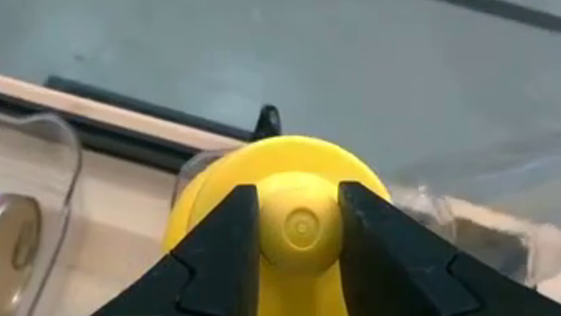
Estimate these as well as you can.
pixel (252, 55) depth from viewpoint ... 151 centimetres
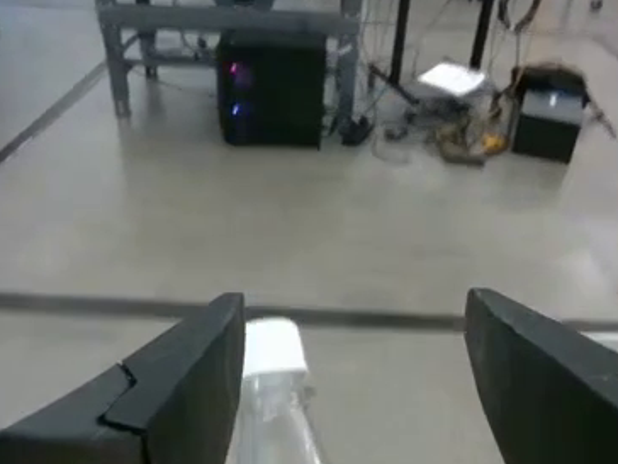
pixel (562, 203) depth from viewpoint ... 234 centimetres
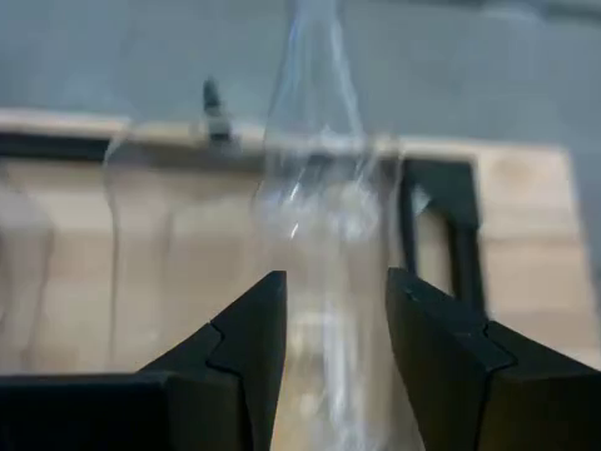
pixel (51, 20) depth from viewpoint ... 133 centimetres
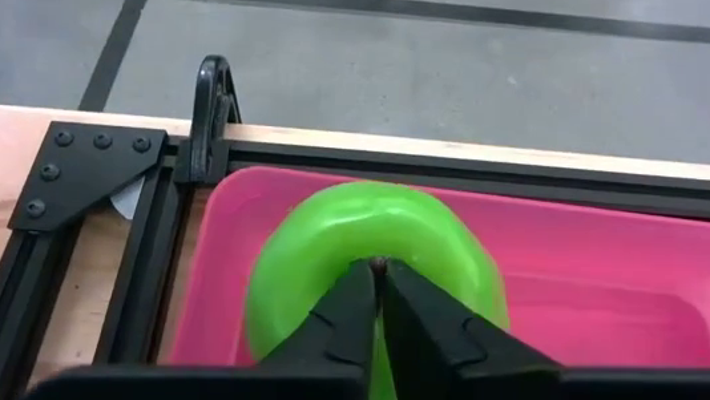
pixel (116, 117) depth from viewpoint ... 24 centimetres
